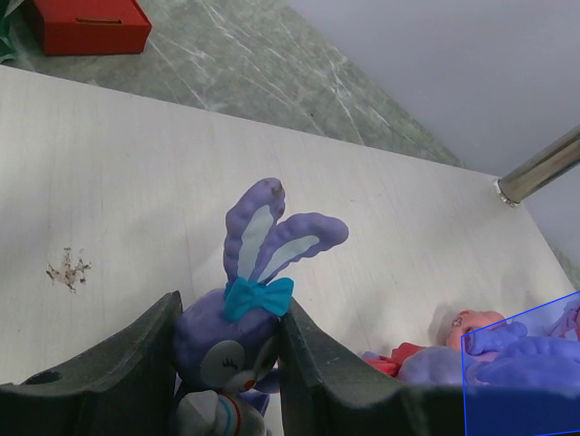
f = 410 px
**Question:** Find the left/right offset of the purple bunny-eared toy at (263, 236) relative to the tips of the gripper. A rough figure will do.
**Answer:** 1cm to the right

